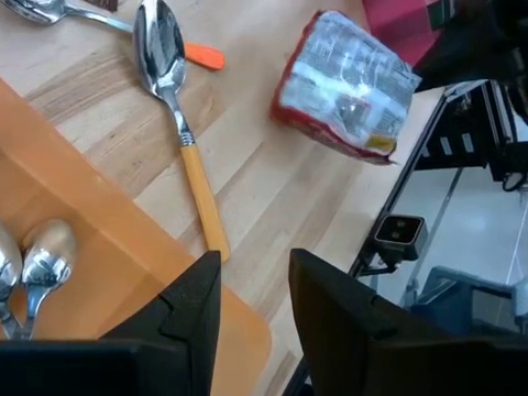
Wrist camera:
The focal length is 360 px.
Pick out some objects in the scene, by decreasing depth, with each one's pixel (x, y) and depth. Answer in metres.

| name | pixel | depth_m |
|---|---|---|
| pink box | [404, 26] | 0.411 |
| small black square device | [398, 238] | 0.398 |
| utensil with orange handle | [160, 51] | 0.231 |
| silver metal spoon | [52, 254] | 0.192 |

